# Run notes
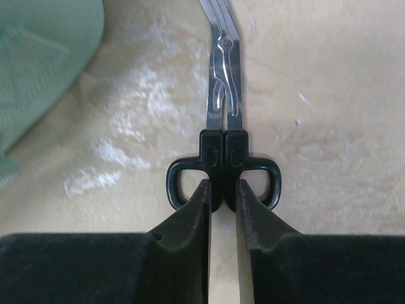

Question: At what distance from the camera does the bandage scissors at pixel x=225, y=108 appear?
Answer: around 14.4 cm

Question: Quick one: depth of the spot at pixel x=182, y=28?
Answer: around 13.7 cm

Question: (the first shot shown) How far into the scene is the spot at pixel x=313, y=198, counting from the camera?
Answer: around 15.2 cm

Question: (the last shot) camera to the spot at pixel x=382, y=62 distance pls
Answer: around 13.5 cm

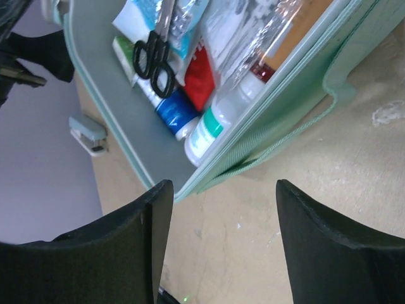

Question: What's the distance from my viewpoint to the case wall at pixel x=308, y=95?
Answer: around 15.3 cm

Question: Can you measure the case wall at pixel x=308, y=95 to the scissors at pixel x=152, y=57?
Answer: around 14.7 cm

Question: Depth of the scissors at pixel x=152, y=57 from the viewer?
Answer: around 24.5 cm

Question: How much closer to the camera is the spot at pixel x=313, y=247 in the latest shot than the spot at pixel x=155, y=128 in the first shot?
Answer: 6.5 cm

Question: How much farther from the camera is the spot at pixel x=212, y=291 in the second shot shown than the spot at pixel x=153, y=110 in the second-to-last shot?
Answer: 24.3 cm

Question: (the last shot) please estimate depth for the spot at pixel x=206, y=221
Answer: around 35.1 cm

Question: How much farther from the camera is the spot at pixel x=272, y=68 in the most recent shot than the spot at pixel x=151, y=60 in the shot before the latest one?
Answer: 2.4 cm

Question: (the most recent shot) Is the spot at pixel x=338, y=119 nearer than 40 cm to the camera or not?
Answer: yes

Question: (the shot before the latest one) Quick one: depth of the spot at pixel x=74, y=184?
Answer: around 15.7 cm

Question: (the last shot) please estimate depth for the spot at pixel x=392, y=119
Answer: around 16.7 cm

